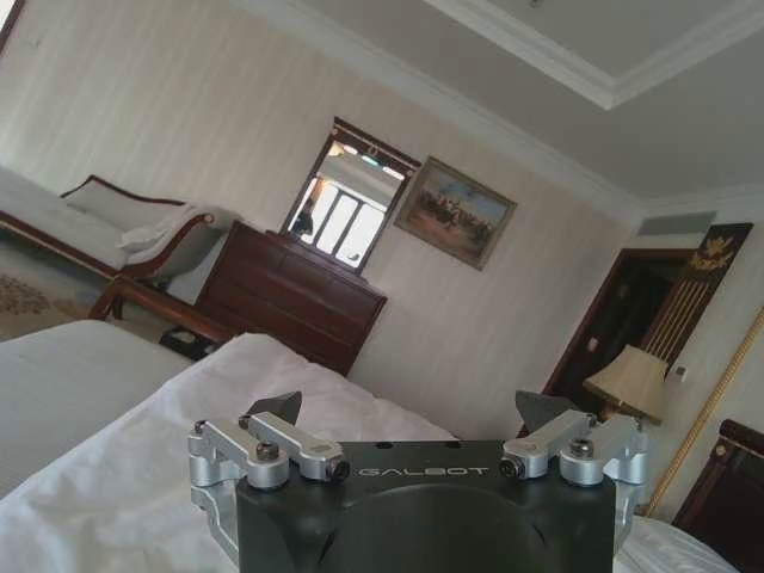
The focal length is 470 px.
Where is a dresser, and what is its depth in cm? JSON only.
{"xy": [269, 285], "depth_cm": 325.1}
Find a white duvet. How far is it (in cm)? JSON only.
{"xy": [110, 507], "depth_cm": 60.4}
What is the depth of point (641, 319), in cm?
371.1
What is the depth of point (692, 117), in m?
2.461
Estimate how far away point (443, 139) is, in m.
3.689
